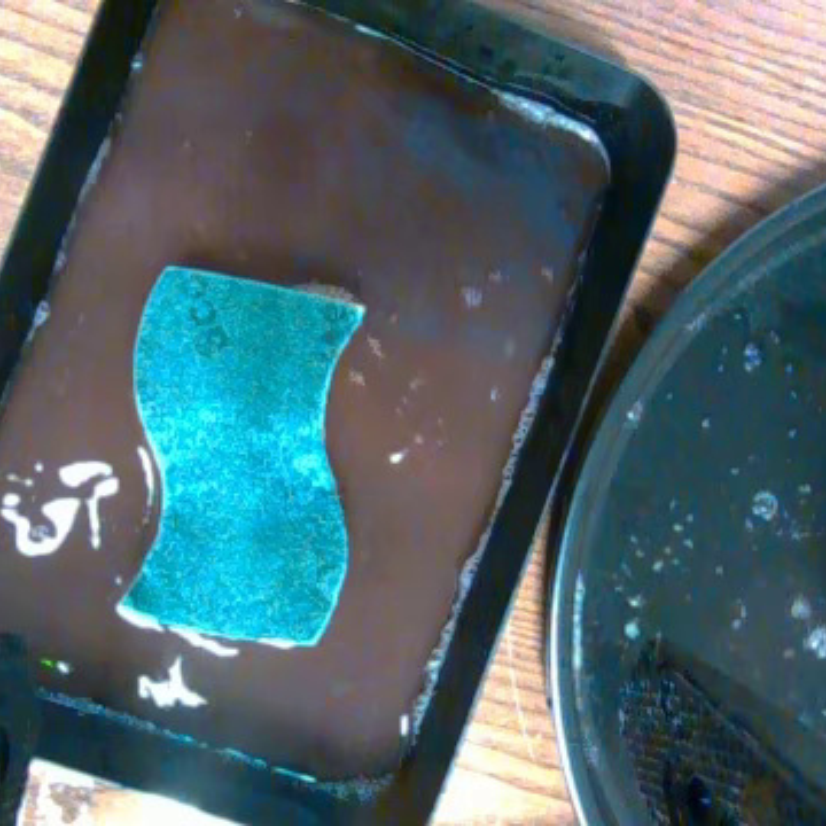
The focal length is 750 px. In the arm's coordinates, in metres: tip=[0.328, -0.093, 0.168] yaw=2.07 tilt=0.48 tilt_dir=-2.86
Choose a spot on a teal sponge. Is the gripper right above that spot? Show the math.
Teal sponge: at (242, 455)
Going straight down, the gripper lands at: (275, 514)
Gap right in the image ≈ -0.012 m
Gap up in the image ≈ 0.021 m
Image right, in the arm's axes = (cos(yaw), sin(yaw)) = (cos(2.07), sin(2.07)) = (-0.479, 0.878)
Image up, in the arm's axes = (-sin(yaw), cos(yaw)) = (-0.878, -0.479)
Move = gap right · image right + gap up · image up = -0.012 · (-0.479, 0.878) + 0.021 · (-0.878, -0.479) = (-0.013, -0.021) m
Goal = tip + move = (0.328, -0.093) + (-0.013, -0.021) = (0.315, -0.114) m
Length of the move = √((-0.013)² + (-0.021)²) = 0.025 m
Lined up (within 0.02 m)? 0.025 ≥ 0.02, so no
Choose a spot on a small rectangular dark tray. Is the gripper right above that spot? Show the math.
Small rectangular dark tray: at (51, 299)
Going straight down, the gripper lands at: (275, 514)
Gap right in the image ≈ -0.078 m
Gap up in the image ≈ 0.074 m
Image right, in the arm's axes = (cos(yaw), sin(yaw)) = (cos(2.07), sin(2.07)) = (-0.479, 0.878)
Image up, in the arm's axes = (-sin(yaw), cos(yaw)) = (-0.878, -0.479)
Move = gap right · image right + gap up · image up = -0.078 · (-0.479, 0.878) + 0.074 · (-0.878, -0.479) = (-0.028, -0.104) m
Goal = tip + move = (0.328, -0.093) + (-0.028, -0.104) = (0.300, -0.197) m
Length of the move = √((-0.028)² + (-0.104)²) = 0.108 m
Lined up (within 0.02 m)? 0.108 ≥ 0.02, so no
